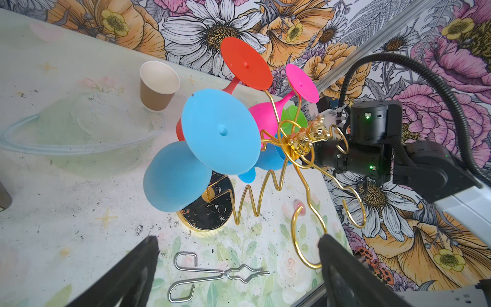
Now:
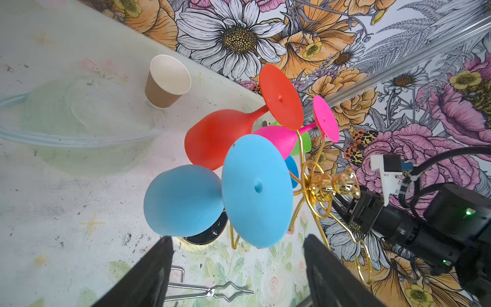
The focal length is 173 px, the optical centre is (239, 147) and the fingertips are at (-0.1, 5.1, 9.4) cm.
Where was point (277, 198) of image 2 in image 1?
[242, 138]
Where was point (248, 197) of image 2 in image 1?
[215, 142]
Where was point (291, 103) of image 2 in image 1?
[259, 68]
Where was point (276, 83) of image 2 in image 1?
[240, 52]
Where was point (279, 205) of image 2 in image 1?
[245, 143]
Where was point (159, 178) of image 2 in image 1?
[152, 163]
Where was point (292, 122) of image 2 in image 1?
[260, 84]
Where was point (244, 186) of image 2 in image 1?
[209, 132]
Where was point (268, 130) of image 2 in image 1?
[255, 108]
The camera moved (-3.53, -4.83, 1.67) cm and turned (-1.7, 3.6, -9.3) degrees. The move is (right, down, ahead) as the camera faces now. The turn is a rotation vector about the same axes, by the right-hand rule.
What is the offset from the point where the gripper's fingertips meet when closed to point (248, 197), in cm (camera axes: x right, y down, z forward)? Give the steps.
Same point in image 1: (215, 142)
Lens distortion: small
Corrected for the turn = (215, 142) rotated by (1.7, -3.6, 9.3) degrees = (205, 132)
Shift in y = 132 − 197 = -65 px
Pixels from centre = 132 − 147 = -15 px
Depth = (focal length × move down − pixels from centre × move ahead) ÷ shift = (173 × (-4.83) − (-15) × 1.67) ÷ (-65) = (-835.59 − (-25.05)) ÷ (-65) = -810.54 ÷ (-65) = 12.5 cm
Right of the camera ≈ 0.6 cm
Down from the camera ≈ 3.4 cm
Offset = (right, down, depth) − fingertips = (0.6, 3.4, 12.5) − (-0.1, 5.1, 9.4) = (0.7, -1.7, 3.1) cm
Is that point where the fingertips would close? no
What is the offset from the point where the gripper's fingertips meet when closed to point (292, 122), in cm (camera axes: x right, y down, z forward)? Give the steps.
Same point in image 1: (260, 84)
Lens distortion: small
Corrected for the turn = (260, 84) rotated by (1.7, -3.6, 9.3) degrees = (260, 82)
Shift in y = 82 − 122 = -40 px
Pixels from centre = 82 − 147 = -65 px
Depth = (focal length × move down − pixels from centre × move ahead) ÷ shift = (173 × (-4.83) − (-65) × 1.67) ÷ (-40) = (-835.59 − (-108.55)) ÷ (-40) = -727.04 ÷ (-40) = 18.2 cm
Right of the camera = (x − centre x) × depth ÷ focal length = (292 − 239) × 18.2 ÷ 173 = 5.6 cm
Down from the camera = (y − centre y) × depth ÷ focal length = (122 − 147) × 18.2 ÷ 173 = -2.6 cm
Offset = (right, down, depth) − fingertips = (5.6, -2.6, 18.2) − (-0.1, 5.1, 9.4) = (5.7, -7.7, 8.8) cm
Is that point where the fingertips would close? no
